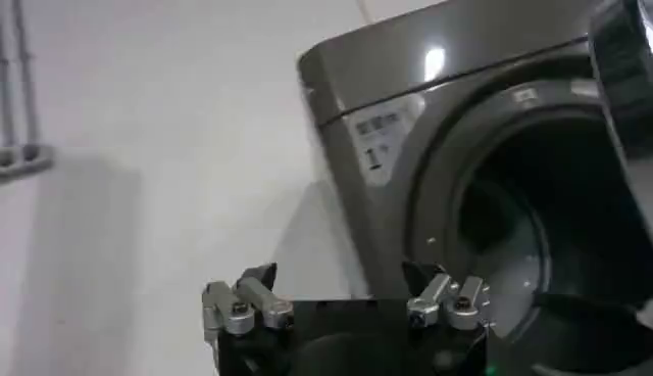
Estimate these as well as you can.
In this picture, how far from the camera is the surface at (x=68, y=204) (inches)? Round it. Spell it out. Forty-seven inches.
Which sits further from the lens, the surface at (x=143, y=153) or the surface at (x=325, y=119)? The surface at (x=143, y=153).
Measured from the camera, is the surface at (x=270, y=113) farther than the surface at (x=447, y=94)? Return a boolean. True
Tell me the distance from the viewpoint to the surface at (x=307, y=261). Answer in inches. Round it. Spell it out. Forty-six inches.
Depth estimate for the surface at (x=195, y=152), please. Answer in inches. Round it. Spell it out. Forty-nine inches.
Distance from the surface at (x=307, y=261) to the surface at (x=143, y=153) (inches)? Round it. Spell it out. Twenty-nine inches.
